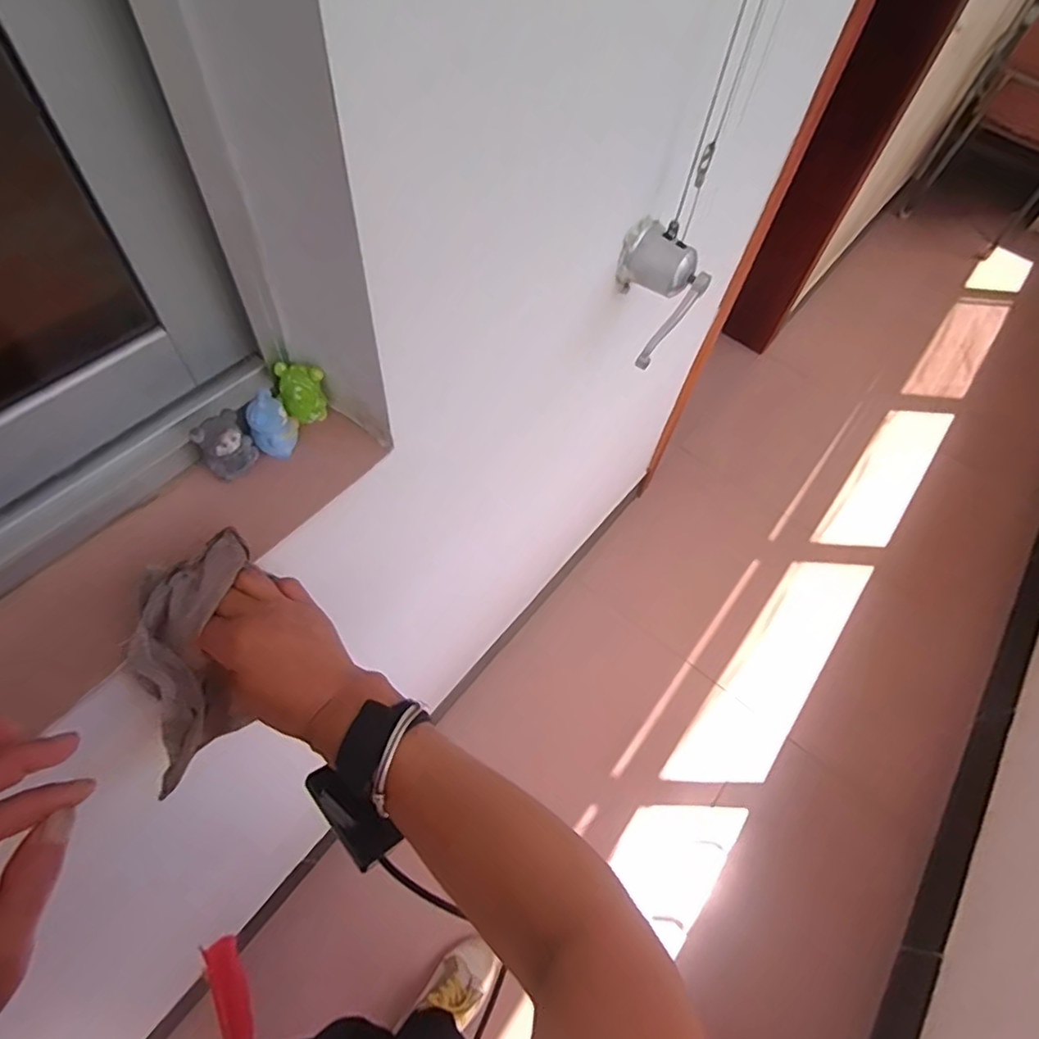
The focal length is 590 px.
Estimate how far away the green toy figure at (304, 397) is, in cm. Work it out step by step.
Endpoints: (301, 362), (301, 425)
Real size ≈ 5.4 cm
Size in pixels = 425 − 362 = 63 px
Distance from the camera = focal length × real size / size in pixels = 590 × 5.4 / 63 = 50.6 cm
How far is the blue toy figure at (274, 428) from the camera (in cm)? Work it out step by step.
Endpoints: (248, 402), (291, 455)
Real size ≈ 5.7 cm
Size in pixels = √((291 − 248)² + (455 − 402)²) = 68 px
Distance from the camera = focal length × real size / size in pixels = 590 × 5.7 / 68 = 49.5 cm
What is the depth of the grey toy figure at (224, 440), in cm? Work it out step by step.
Endpoints: (209, 418), (240, 476)
Real size ≈ 5.3 cm
Size in pixels = √((240 − 209)² + (476 − 418)²) = 66 px
Distance from the camera = focal length × real size / size in pixels = 590 × 5.3 / 66 = 47.4 cm
